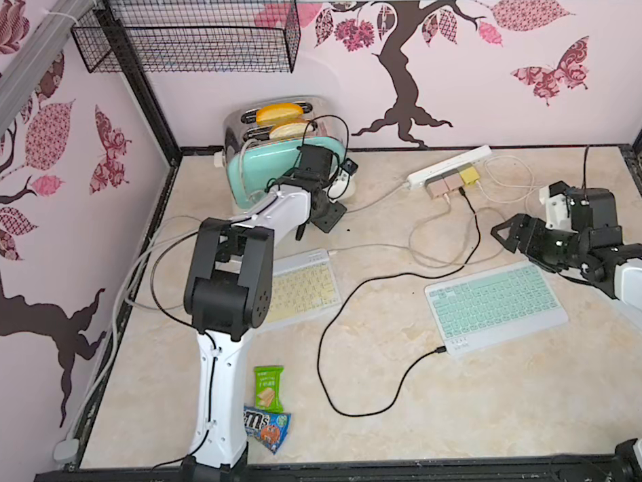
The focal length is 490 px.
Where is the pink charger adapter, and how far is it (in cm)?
(439, 189), 113.1 cm
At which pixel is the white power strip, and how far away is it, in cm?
(416, 181), 113.0 cm
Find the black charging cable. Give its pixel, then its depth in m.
(468, 202), 1.130 m
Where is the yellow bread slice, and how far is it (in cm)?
(277, 113), 103.1 cm
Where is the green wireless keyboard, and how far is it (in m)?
(472, 311), 0.954 m
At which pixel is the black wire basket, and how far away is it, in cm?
(231, 20), 95.7 cm
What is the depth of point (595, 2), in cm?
98.9
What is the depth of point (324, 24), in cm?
102.7
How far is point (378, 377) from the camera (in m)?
0.880
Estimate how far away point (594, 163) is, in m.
1.218
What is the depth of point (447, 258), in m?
1.028
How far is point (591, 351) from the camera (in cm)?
90.9
